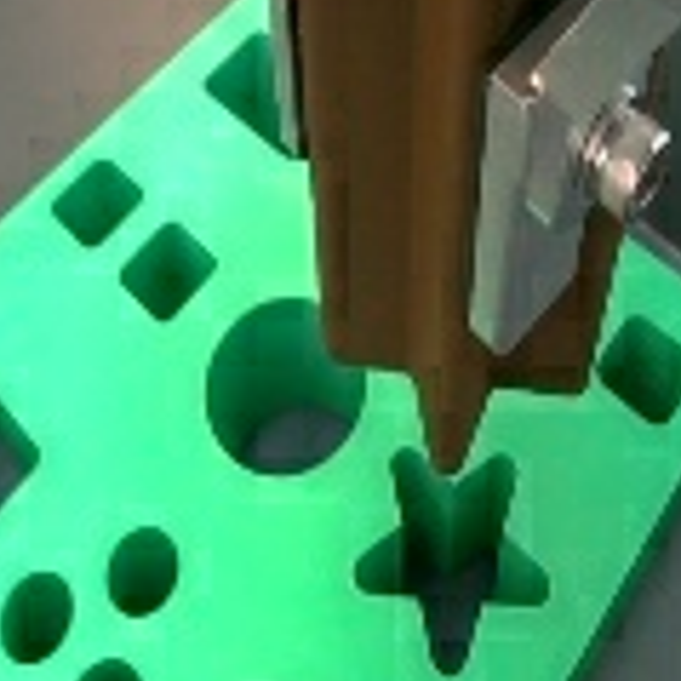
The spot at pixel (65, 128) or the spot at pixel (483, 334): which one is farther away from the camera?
The more distant is the spot at pixel (65, 128).
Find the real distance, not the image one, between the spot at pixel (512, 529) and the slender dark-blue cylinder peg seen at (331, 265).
I can't spot any slender dark-blue cylinder peg.
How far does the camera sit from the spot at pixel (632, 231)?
It's 37.3 cm away.
